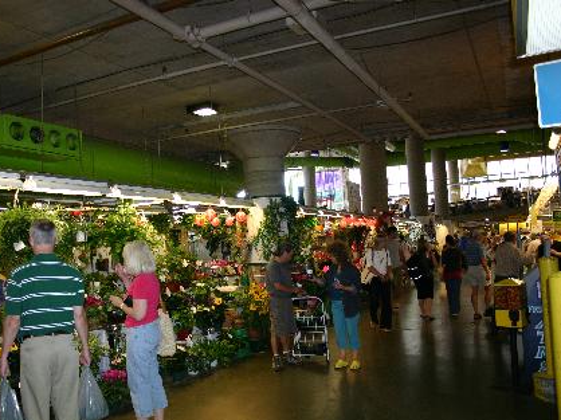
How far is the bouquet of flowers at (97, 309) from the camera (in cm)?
598.8
